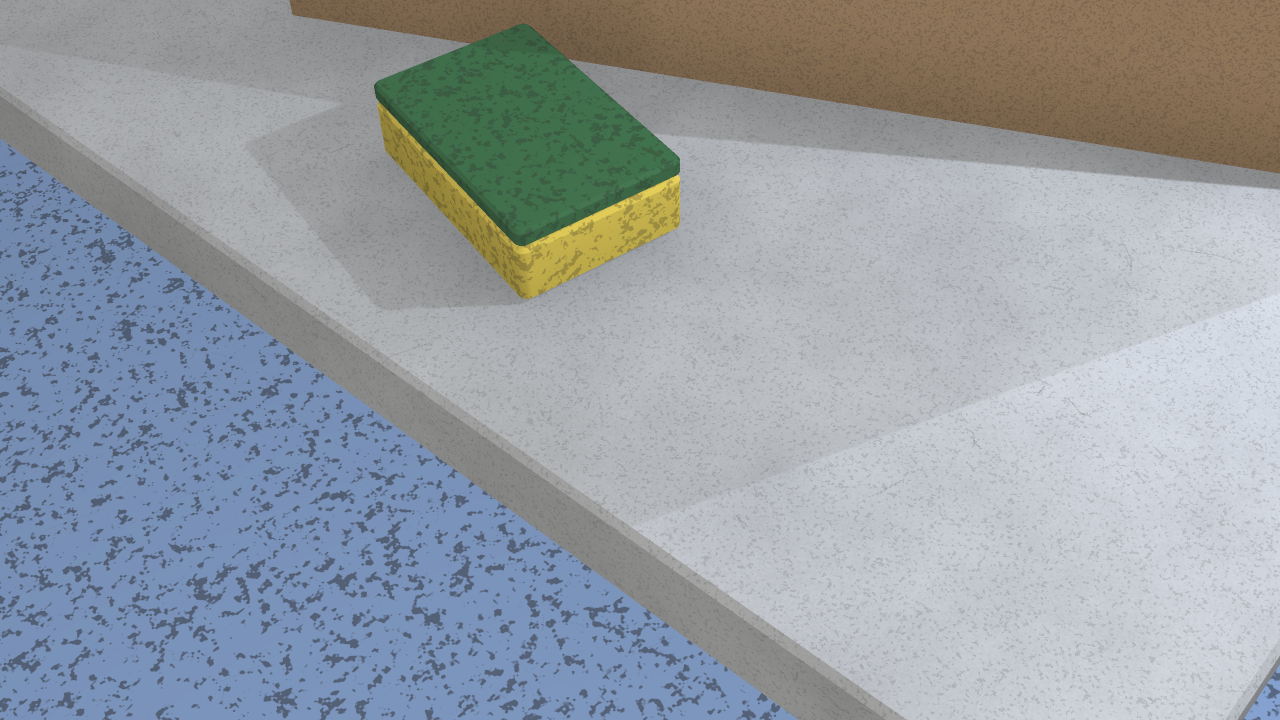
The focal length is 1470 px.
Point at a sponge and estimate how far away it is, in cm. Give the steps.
Location: (529, 158)
Opposite edges: (452, 223), (599, 88)
Apparent span = sqrt((599 - 452)**2 + (223 - 88)**2) = 200 px
Actual span ~ 6.0 cm
Distance = focal length * actual span / apparent span = 1470 * 6.0 / 200 = 44.1 cm
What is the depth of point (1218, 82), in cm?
43.9
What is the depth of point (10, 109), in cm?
49.7
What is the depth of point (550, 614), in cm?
121.3
